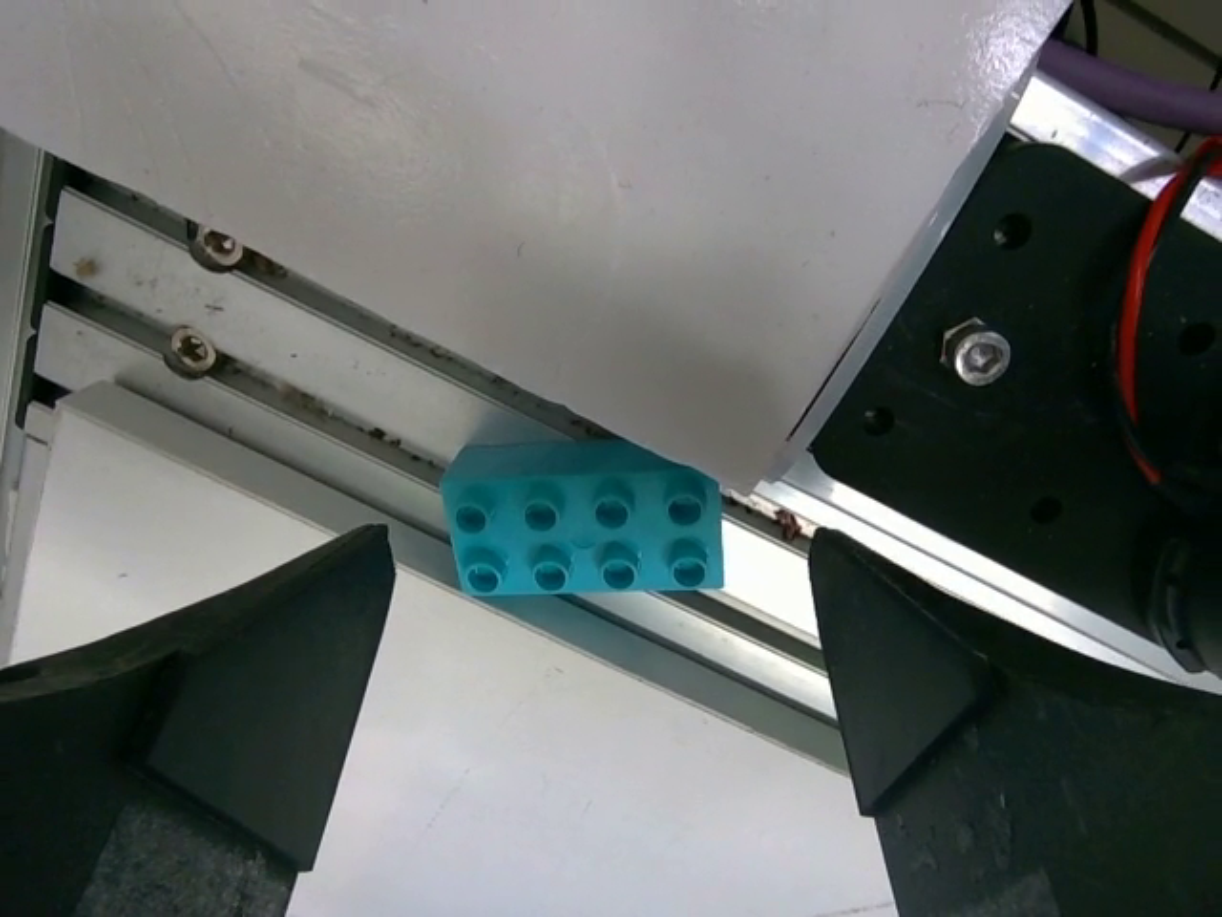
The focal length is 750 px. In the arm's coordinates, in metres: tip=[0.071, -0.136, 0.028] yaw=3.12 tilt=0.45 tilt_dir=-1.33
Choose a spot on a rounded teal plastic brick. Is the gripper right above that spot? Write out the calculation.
Rounded teal plastic brick: at (548, 516)
Where the gripper would land: (611, 506)
Error right in the picture ≈ -0.014 m
Error up in the picture ≈ -0.005 m
Picture right, in the arm's axes = (cos(yaw), sin(yaw)) = (cos(3.12), sin(3.12)) = (-1.000, 0.022)
Picture up, in the arm's axes = (-sin(yaw), cos(yaw)) = (-0.022, -1.000)
Move = error right × picture right + error up × picture up = -0.014 × (-1.000, 0.022) + (-0.005) × (-0.022, -1.000) = (0.014, 0.005) m
Goal = tip + move = (0.071, -0.136) + (0.014, 0.005) = (0.085, -0.131) m
Distance to move = √(0.014² + 0.005²) = 0.015 m
Lined up (within 0.02 m)? 0.015 < 0.02, so yes
